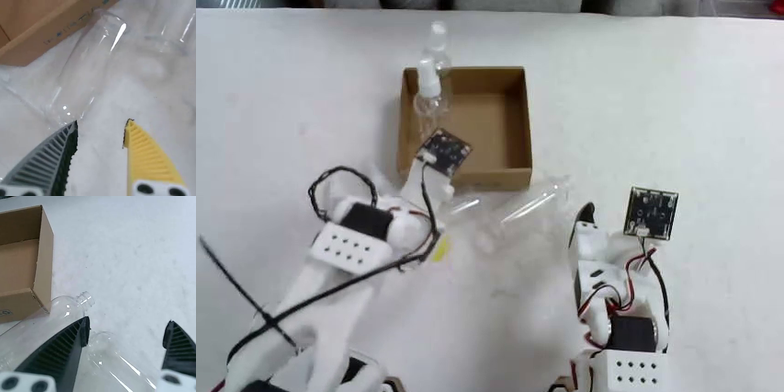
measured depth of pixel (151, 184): 3.1 in
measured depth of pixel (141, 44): 6.1 in
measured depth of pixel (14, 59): 5.2 in
